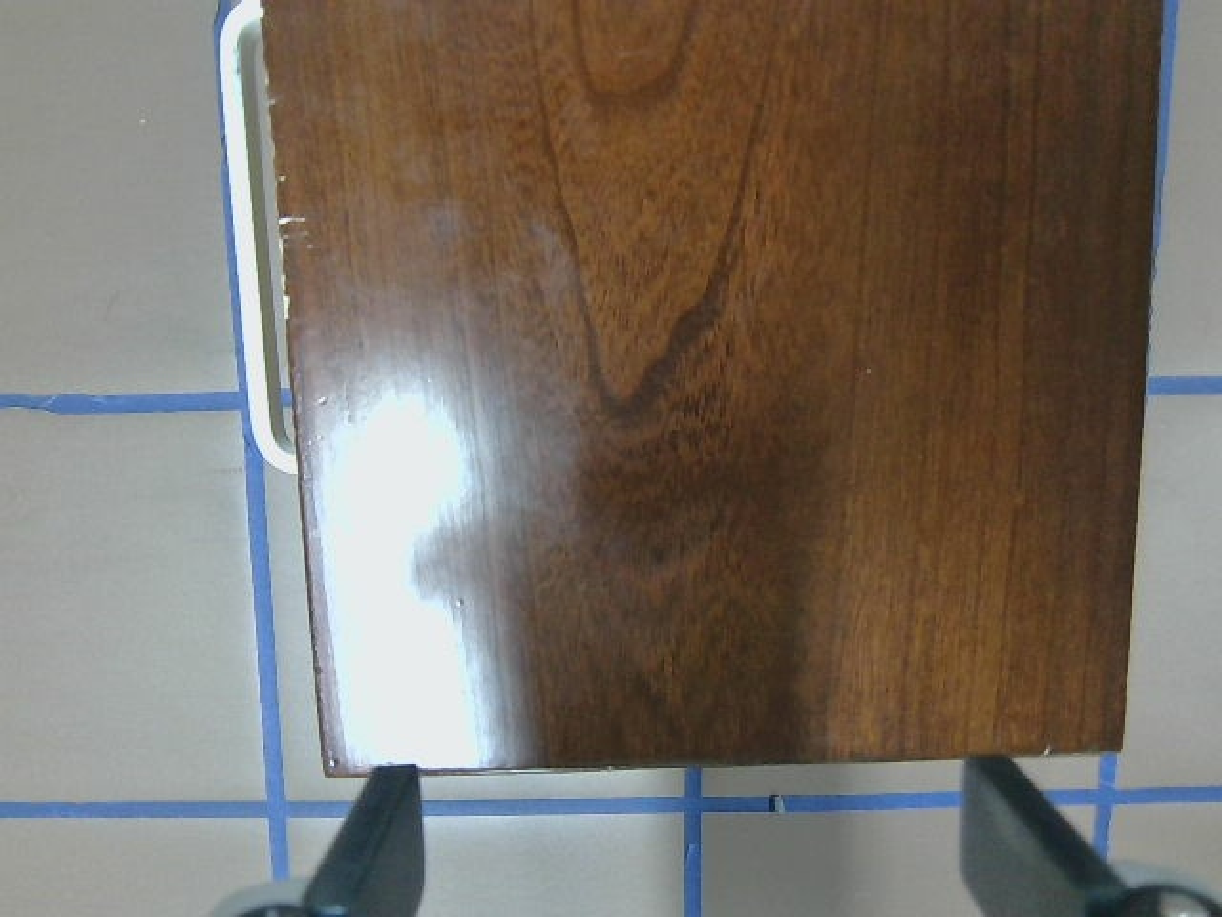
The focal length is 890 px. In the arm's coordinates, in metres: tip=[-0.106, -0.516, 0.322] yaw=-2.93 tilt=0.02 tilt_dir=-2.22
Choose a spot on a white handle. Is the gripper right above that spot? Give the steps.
White handle: at (239, 29)
Going straight down, the gripper lands at: (653, 605)
Offset right in the image ≈ -0.137 m
Offset up in the image ≈ 0.193 m
Image right, in the arm's axes = (cos(yaw), sin(yaw)) = (cos(-2.93), sin(-2.93)) = (-0.978, -0.210)
Image up, in the arm's axes = (-sin(yaw), cos(yaw)) = (0.210, -0.978)
Move = offset right × image right + offset up × image up = -0.137 × (-0.978, -0.210) + 0.193 × (0.210, -0.978) = (0.175, -0.160) m
New position = tip + move = (-0.106, -0.516) + (0.175, -0.160) = (0.069, -0.676) m
Distance to move = √(0.175² + (-0.160)²) = 0.237 m
Lined up (within 0.02 m)? 0.237 ≥ 0.02, so no
